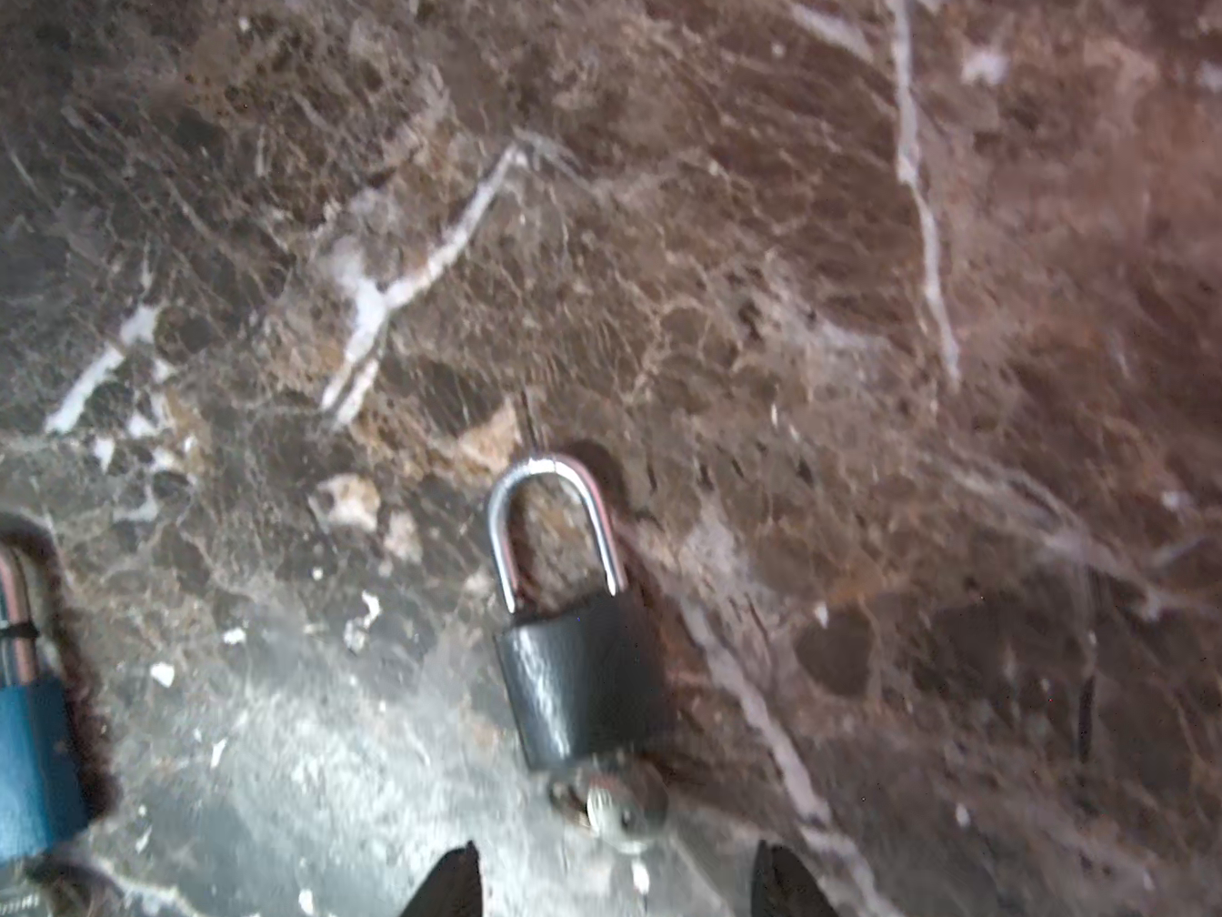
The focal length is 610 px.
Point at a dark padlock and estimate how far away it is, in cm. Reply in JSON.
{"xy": [585, 677], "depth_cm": 12.0}
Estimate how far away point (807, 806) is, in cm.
12.7
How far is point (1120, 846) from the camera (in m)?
0.120
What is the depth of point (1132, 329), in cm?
12.2
